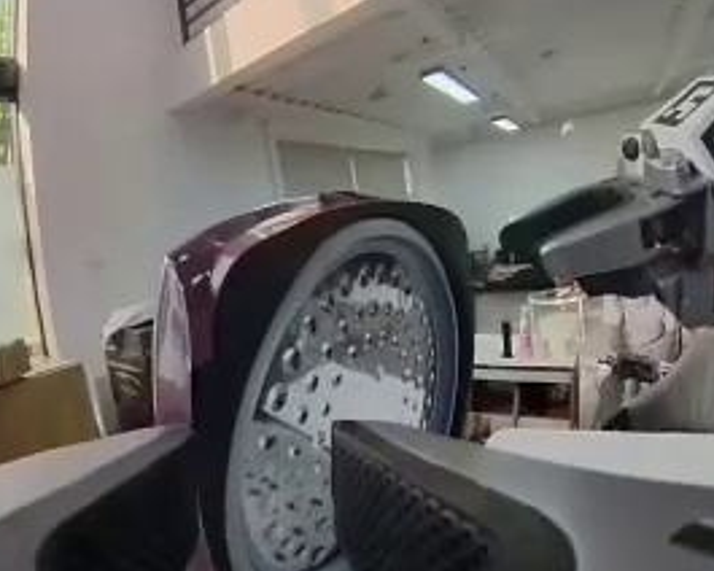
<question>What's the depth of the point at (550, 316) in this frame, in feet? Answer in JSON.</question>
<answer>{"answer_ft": 14.7}</answer>
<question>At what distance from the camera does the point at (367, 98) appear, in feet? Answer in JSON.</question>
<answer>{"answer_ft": 14.8}</answer>
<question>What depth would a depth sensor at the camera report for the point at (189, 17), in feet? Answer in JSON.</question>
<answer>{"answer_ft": 9.3}</answer>
